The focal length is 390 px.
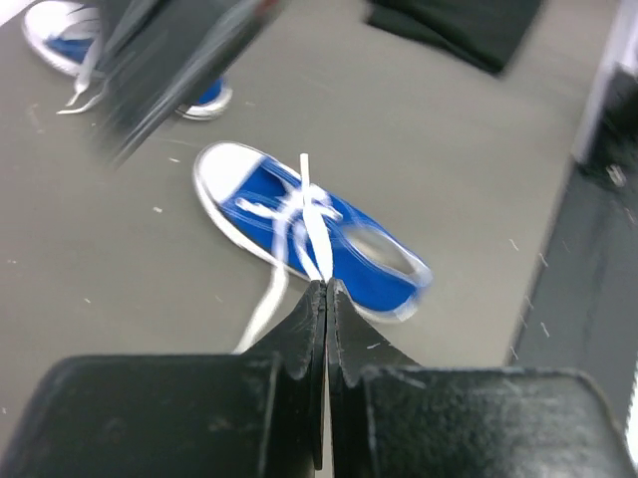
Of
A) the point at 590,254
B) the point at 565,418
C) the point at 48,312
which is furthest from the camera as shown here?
the point at 590,254

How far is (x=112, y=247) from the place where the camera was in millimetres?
378

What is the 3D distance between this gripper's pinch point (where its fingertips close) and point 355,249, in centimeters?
19.8

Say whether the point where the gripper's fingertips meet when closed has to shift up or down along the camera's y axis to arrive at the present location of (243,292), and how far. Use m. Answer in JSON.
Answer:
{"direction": "down", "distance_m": 0.031}

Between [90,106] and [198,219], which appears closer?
[198,219]

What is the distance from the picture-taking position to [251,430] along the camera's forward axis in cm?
3.1

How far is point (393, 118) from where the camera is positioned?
473mm

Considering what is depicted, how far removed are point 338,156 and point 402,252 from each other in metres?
0.16

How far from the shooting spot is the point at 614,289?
408 millimetres

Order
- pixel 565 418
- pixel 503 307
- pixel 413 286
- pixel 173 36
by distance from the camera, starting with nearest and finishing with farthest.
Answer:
pixel 565 418, pixel 173 36, pixel 413 286, pixel 503 307

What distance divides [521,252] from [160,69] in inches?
15.85

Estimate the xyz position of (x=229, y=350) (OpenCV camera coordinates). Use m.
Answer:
(-0.086, 0.100, 0.352)

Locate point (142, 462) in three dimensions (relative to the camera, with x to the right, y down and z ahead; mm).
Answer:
(-14, 17, 29)

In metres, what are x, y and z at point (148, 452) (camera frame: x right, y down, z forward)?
(-0.013, 0.016, 0.029)

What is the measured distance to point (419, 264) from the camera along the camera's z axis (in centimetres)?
32.4

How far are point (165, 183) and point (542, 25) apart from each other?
57.3 cm

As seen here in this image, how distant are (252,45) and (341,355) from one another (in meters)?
0.51

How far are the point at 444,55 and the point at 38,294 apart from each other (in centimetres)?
54.7

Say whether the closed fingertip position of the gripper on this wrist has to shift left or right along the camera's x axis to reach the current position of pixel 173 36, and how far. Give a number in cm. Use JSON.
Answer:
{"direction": "left", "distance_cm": 4.9}

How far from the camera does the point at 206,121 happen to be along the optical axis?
445 millimetres

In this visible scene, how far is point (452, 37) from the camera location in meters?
0.52

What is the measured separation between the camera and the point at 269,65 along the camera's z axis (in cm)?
48.7

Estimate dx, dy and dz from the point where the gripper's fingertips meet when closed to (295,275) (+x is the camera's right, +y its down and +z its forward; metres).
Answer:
(-0.029, 0.016, 0.234)

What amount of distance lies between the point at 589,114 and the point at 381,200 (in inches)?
12.63

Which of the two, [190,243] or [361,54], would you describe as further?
[361,54]

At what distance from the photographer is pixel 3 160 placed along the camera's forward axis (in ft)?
1.32

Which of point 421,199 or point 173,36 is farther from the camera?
point 421,199
